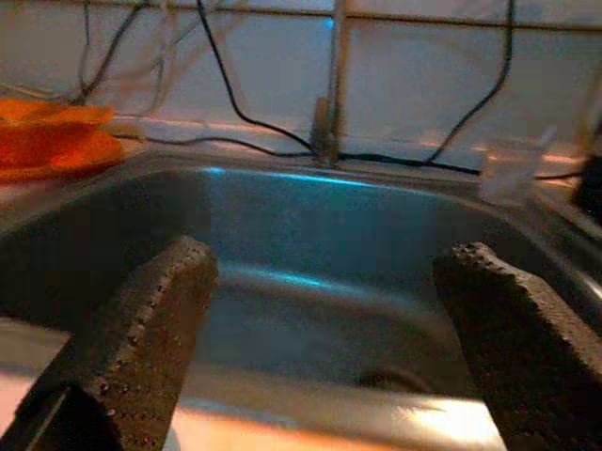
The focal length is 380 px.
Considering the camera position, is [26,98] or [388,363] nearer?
[388,363]

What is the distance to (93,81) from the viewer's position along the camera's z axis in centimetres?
57.6

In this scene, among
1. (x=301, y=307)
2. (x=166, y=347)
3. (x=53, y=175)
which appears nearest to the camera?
(x=166, y=347)

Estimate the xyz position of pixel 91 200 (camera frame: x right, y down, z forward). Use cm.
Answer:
(-21.7, -2.1, 39.7)

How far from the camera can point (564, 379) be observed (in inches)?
2.42

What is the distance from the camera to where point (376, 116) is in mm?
544

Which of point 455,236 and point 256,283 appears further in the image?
point 256,283

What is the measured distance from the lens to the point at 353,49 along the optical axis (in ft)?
1.670

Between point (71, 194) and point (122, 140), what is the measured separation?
208 mm

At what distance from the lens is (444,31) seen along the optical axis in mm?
483

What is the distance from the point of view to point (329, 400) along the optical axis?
0.155 m

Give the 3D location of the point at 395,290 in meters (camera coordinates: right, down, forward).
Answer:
(0.128, 0.093, 0.497)

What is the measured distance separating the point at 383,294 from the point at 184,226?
0.924 ft

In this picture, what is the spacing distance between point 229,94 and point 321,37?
0.152m

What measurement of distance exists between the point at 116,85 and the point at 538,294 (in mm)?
639

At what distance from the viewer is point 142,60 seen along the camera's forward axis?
0.553 metres

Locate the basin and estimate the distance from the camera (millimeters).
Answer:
[310,282], 524 millimeters

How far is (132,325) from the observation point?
6.3 centimetres
